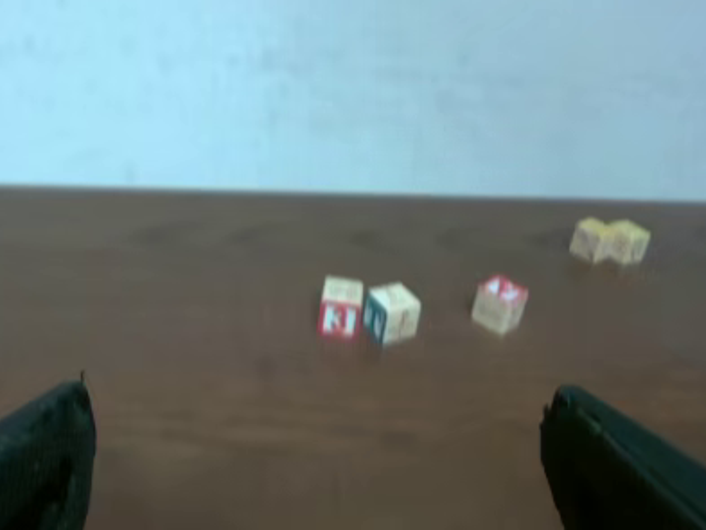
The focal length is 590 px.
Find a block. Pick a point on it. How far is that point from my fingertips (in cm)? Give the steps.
Where the fingertips would meet: pixel (314, 414), depth: about 9.5 cm
Block: pixel (394, 304), depth: about 42.3 cm
Forward = object depth - fingertip depth = 42.3 - 9.5 = 32.8 cm
Right of the fingertips: about 5.4 cm
Down from the fingertips: about 3.6 cm
Total distance = sqrt(forward^2 + right^2 + down^2) = sqrt(32.8^2 + 5.4^2 + 3.6^2) = 33.4 cm
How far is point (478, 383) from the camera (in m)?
0.405
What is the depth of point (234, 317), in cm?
44.1
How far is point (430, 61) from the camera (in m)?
0.604
